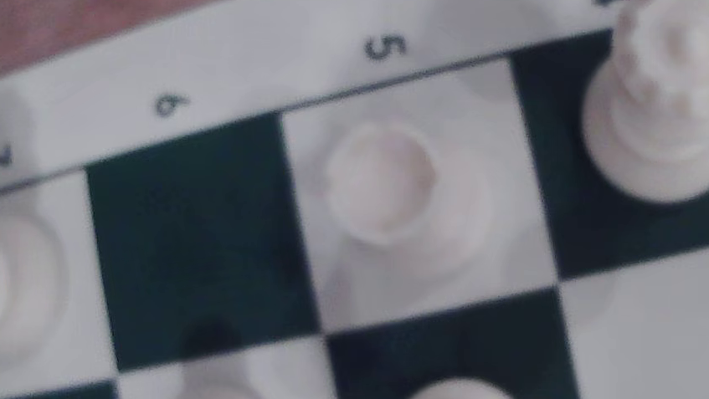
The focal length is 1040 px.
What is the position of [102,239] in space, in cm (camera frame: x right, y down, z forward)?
(-4.3, 0.7, 17.3)

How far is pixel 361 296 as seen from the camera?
0.161 metres

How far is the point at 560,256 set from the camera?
6.09 inches

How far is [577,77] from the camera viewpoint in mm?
157

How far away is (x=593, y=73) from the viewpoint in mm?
157

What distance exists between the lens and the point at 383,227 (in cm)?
12.9

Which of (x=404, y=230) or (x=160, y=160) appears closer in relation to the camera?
(x=404, y=230)

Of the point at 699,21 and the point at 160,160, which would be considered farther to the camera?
the point at 160,160

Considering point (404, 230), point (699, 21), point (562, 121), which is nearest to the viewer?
point (699, 21)

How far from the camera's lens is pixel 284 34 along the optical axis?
0.556ft

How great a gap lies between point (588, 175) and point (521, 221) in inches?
0.50

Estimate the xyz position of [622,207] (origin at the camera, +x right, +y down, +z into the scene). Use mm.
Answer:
(40, 1, 153)

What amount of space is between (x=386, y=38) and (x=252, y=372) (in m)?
0.058

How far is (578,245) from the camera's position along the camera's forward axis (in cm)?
15.4

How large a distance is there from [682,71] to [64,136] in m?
0.113

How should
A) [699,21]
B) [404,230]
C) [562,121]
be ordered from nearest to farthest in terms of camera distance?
[699,21] < [404,230] < [562,121]

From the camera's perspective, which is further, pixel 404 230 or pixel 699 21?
pixel 404 230

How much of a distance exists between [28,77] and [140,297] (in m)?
0.047

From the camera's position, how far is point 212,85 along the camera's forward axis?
17.2cm

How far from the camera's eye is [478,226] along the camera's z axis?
0.150 m

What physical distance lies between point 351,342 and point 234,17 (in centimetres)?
5.8

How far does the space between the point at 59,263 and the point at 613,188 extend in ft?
0.306

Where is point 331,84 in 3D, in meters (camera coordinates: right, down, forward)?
(-0.004, -0.019, 0.167)
